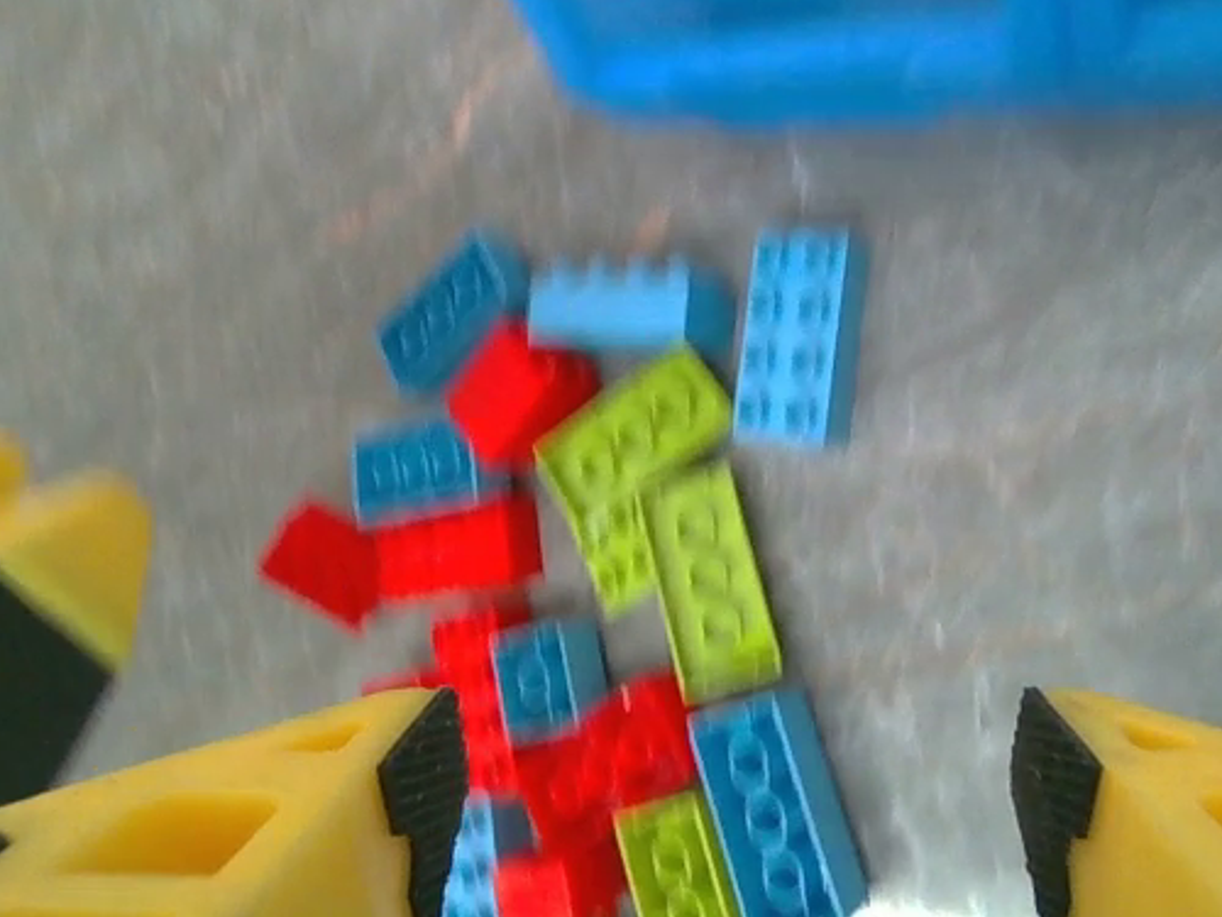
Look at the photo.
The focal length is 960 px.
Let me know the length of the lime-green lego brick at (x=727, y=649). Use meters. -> Around 0.068 m
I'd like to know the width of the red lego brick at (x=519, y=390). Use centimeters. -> Around 4.5 cm
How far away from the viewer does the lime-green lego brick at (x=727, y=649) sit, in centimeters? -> Around 29.5 cm
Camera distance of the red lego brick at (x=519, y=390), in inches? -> Around 12.8 in
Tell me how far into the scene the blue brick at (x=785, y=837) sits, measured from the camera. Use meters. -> Around 0.270 m
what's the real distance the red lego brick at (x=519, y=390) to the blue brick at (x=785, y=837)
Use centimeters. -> Around 16.3 cm
